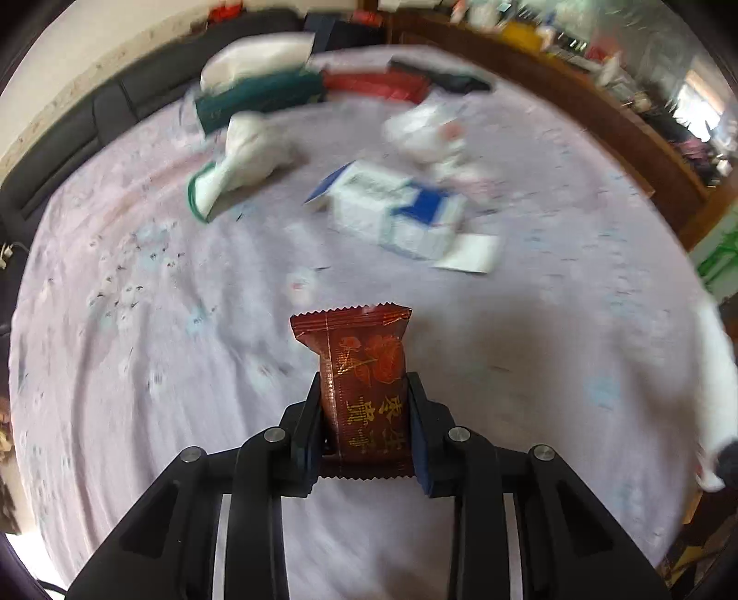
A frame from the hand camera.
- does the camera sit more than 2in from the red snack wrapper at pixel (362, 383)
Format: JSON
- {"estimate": true}
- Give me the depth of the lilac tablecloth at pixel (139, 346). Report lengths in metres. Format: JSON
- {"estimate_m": 0.150}
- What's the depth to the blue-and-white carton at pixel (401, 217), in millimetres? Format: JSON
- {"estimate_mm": 155}
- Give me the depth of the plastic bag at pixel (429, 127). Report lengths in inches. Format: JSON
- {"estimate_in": 7.0}
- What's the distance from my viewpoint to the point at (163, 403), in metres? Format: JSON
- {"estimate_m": 0.136}
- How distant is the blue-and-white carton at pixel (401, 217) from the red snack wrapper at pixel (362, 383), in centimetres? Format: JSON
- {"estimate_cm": 10.0}
